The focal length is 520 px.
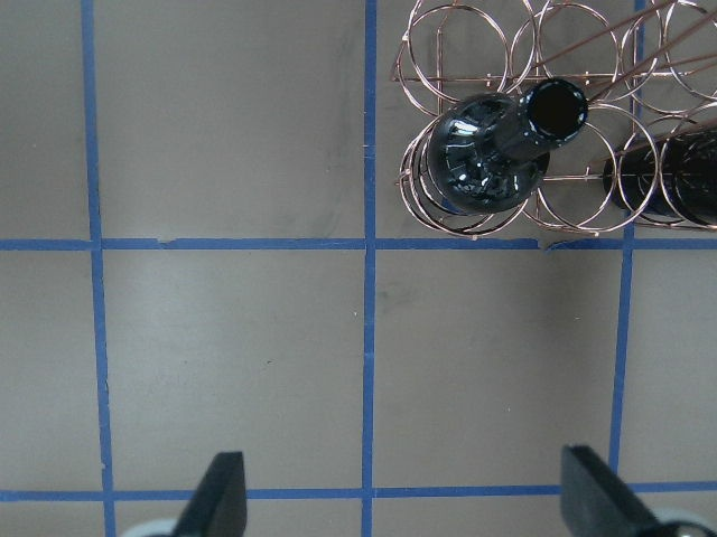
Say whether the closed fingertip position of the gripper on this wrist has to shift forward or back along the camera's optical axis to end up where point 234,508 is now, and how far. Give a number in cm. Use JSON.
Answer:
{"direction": "back", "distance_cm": 2.6}

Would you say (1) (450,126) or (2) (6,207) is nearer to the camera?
(1) (450,126)

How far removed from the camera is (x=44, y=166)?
450 mm

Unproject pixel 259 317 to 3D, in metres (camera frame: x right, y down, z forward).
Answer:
(-0.096, 0.047, 0.472)

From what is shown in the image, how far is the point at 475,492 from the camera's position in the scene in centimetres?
49.7

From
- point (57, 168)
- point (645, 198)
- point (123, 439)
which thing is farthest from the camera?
point (123, 439)

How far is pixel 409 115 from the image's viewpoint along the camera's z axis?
456 millimetres

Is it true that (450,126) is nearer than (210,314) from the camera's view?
Yes

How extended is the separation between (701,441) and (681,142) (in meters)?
0.316

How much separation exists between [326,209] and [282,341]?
0.127 metres

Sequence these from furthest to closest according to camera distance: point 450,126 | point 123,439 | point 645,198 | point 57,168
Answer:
1. point 123,439
2. point 57,168
3. point 645,198
4. point 450,126

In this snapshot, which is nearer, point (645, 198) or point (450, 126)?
point (450, 126)

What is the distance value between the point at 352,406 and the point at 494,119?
307 millimetres

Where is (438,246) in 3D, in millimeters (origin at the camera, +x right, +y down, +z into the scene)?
(66, -17, 469)

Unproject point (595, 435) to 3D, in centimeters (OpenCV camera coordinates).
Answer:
(22.0, 16.3, 49.4)

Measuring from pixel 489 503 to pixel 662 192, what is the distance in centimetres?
32.6

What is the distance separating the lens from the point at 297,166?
0.457 metres

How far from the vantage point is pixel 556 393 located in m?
0.488

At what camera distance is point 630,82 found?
0.460 m

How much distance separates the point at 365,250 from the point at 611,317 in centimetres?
23.7

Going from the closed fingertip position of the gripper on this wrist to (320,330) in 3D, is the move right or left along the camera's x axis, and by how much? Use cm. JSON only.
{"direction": "left", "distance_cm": 5.1}

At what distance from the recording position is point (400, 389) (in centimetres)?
48.3

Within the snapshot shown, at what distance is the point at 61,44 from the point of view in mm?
439

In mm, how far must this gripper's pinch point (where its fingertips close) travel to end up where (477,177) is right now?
177

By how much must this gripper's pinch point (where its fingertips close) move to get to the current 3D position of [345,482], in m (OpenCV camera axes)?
(-0.029, 0.147, 0.333)

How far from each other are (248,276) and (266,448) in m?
0.163

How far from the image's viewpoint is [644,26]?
0.455 metres
